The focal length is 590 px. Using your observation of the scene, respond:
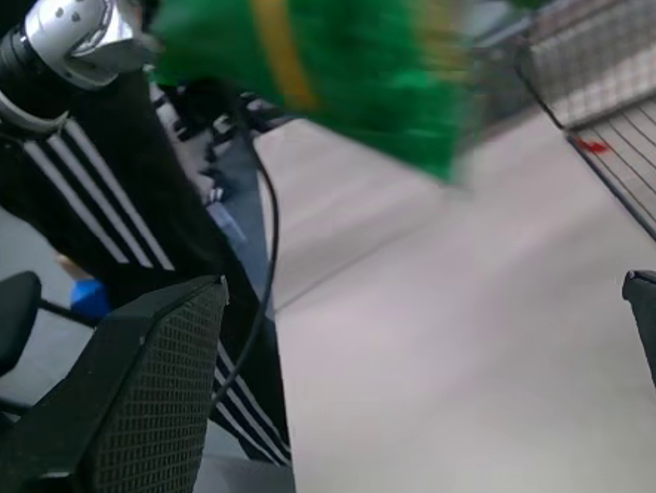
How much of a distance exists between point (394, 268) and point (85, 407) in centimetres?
35.2

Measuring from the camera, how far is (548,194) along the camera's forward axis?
15.44 inches

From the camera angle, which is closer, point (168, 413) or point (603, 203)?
point (168, 413)

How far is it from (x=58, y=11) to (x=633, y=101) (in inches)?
15.73

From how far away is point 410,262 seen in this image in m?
0.405

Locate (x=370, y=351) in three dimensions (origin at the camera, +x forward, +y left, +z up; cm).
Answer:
(35.6, -2.7, -6.4)

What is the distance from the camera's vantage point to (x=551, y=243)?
35.5 centimetres

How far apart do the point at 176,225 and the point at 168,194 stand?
0.189 feet

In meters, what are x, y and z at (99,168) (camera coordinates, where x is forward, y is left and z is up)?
(0.898, 0.340, 0.118)

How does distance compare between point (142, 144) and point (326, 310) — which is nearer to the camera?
point (326, 310)

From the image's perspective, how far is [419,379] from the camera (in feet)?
1.050

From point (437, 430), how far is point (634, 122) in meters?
0.278

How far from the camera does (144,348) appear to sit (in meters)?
0.071

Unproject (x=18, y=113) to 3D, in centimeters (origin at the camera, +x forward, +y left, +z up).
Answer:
(38.4, 19.6, 8.5)

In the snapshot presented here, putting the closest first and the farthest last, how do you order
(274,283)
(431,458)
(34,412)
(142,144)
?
(34,412)
(431,458)
(274,283)
(142,144)

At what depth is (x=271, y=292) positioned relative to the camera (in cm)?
45.6

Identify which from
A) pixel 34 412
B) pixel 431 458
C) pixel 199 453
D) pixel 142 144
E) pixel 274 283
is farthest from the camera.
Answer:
pixel 142 144

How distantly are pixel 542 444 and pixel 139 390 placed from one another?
23.6 cm

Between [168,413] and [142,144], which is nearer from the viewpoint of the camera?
[168,413]

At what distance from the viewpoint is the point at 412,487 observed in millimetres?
272

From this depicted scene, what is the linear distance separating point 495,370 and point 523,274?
73 millimetres

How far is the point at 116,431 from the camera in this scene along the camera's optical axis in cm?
6.3

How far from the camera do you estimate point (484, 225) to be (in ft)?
1.306
